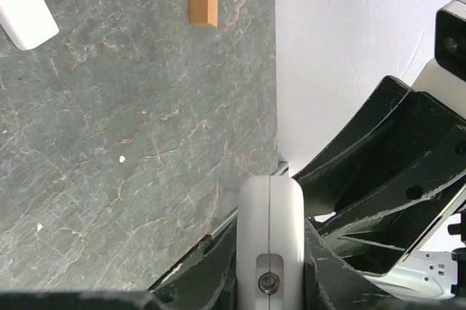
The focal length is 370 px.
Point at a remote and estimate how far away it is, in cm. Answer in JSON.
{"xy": [16, 7], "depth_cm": 23.5}
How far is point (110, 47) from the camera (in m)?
0.32
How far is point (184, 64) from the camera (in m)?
0.43
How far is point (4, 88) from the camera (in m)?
0.24
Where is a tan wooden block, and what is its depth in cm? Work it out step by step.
Position in the image: (204, 2)
Endpoints: (189, 1), (218, 2)
Size in pixels = √((218 - 189)² + (2 - 1)²) = 29 px
Physical size ≈ 3.4 cm
Depth = focal length · physical size / size in pixels = 370 · 3.4 / 29 = 43.4 cm
